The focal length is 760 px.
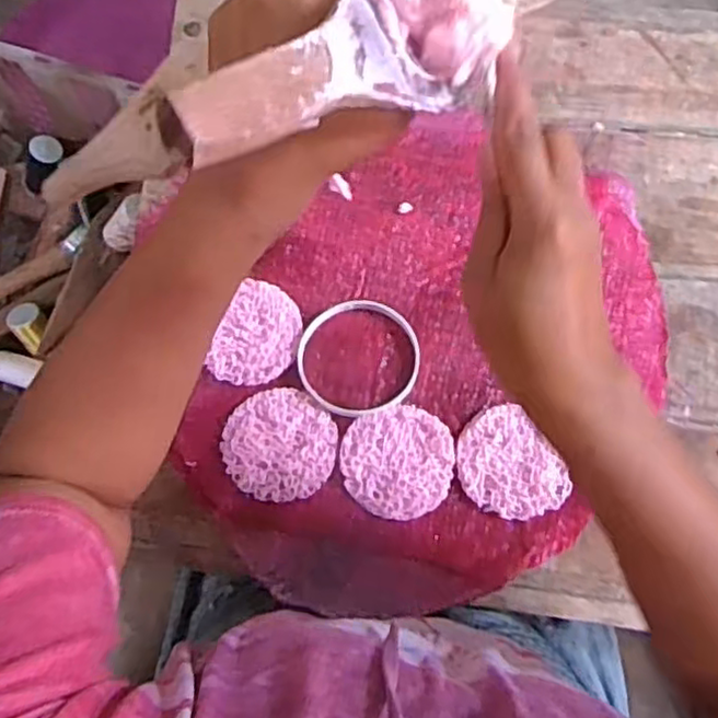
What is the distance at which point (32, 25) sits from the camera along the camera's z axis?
3.649 ft

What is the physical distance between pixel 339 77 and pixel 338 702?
262mm

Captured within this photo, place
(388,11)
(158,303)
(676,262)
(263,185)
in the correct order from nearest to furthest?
(388,11) → (263,185) → (158,303) → (676,262)

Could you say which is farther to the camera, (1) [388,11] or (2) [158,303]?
(2) [158,303]

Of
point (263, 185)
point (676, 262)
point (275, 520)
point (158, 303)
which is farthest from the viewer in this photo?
point (676, 262)

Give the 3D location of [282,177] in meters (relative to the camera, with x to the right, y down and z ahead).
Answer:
(-0.035, -0.083, 0.345)

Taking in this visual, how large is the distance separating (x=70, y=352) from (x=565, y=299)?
0.24 metres

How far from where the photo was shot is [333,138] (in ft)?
1.12

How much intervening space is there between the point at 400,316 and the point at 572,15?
0.34m

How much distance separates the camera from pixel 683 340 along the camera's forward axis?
1.890 feet

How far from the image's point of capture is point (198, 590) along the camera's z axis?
629 mm

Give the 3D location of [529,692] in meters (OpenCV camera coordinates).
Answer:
(0.082, 0.160, 0.363)

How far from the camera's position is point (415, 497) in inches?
20.59

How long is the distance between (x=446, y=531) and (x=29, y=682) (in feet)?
1.01

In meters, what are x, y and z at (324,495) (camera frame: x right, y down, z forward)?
(-0.024, 0.095, 0.529)

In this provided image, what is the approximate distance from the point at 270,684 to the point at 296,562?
0.556ft

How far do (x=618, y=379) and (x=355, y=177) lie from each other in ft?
1.05

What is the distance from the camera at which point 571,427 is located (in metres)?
0.35

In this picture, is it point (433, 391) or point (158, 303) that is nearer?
point (158, 303)

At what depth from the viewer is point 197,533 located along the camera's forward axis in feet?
1.74

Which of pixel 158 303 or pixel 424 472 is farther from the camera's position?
pixel 424 472

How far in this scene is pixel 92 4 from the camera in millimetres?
1109
